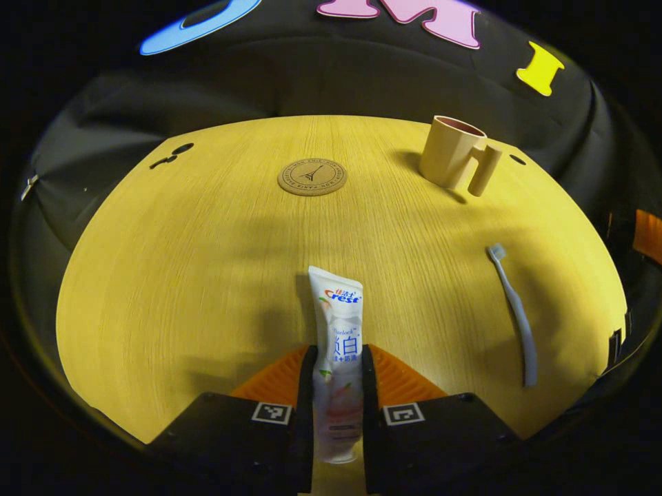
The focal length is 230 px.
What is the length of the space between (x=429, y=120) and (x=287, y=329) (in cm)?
59.4

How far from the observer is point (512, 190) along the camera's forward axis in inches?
11.16

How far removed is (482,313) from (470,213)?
146 mm

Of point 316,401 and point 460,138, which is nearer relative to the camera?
point 316,401

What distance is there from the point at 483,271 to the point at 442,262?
0.050m

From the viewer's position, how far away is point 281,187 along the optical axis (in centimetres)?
25.7

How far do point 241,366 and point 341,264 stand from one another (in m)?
0.128

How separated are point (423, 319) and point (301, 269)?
11.3 centimetres

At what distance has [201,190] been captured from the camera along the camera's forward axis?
259mm

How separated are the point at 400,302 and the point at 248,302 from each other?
124 mm

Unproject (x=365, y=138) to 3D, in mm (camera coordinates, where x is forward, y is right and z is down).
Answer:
(352, 60, -225)

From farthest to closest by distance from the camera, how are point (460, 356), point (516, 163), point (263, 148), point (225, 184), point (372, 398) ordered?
point (516, 163), point (263, 148), point (225, 184), point (460, 356), point (372, 398)

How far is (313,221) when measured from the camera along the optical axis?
222 millimetres

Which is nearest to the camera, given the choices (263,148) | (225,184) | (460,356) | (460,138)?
(460,356)

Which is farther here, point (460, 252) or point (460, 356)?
point (460, 252)

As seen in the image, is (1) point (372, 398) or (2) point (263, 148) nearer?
(1) point (372, 398)

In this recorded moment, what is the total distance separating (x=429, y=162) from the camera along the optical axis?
258 mm

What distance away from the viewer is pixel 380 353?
0.406 ft

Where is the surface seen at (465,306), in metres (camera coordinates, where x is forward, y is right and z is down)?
(0.162, 0.118, 0.058)

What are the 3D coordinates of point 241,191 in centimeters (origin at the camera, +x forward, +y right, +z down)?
(25.4, -11.3, -8.1)

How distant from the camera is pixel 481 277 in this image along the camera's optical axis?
0.180 metres

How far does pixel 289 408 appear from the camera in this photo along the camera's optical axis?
2.51 inches

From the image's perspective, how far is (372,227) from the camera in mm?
218
